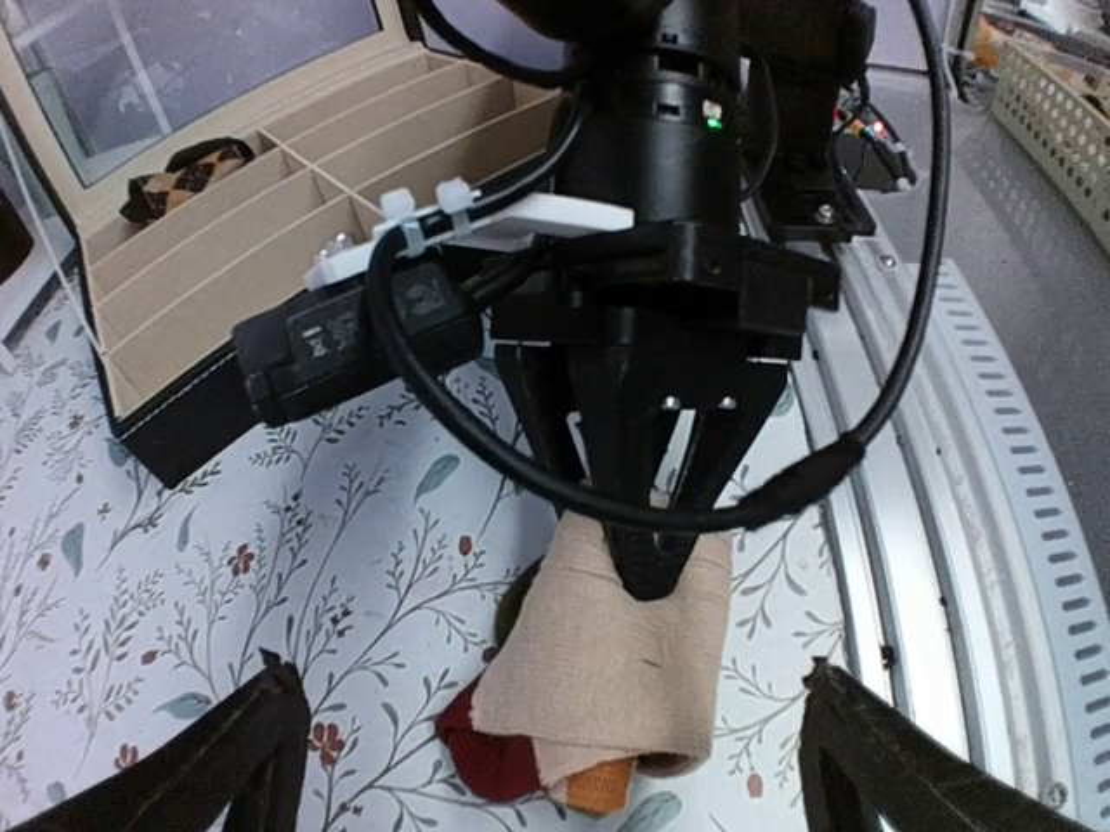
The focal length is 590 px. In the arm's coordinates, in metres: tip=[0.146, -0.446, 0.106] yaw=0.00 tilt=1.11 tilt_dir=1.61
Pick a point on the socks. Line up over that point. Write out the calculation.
Socks: at (611, 666)
Where the gripper would land: (567, 735)
Gap right in the image ≈ 0.011 m
Gap up in the image ≈ 0.018 m
Image right, in the arm's axes = (cos(yaw), sin(yaw)) = (cos(0.00), sin(0.00)) = (1.000, 0.000)
Image up, in the arm's axes = (-sin(yaw), cos(yaw)) = (0.000, 1.000)
Move = gap right × image right + gap up × image up = 0.011 × (1.000, 0.000) + 0.018 × (0.000, 1.000) = (0.011, 0.018) m
Goal = tip + move = (0.146, -0.446) + (0.011, 0.018) = (0.157, -0.428) m
Distance to move = √(0.011² + 0.018²) = 0.021 m
Lined up before moving (within 0.02 m)? 0.021 ≥ 0.02, so no
